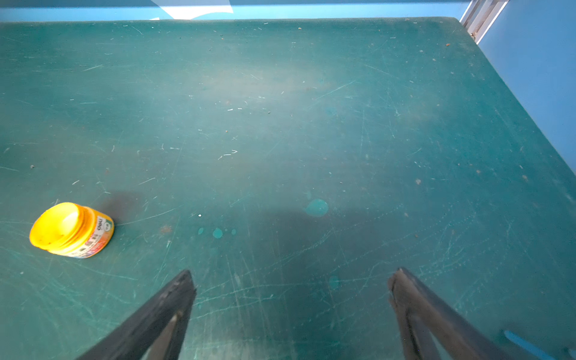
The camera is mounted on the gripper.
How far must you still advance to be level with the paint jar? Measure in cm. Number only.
4.7
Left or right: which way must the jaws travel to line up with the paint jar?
left
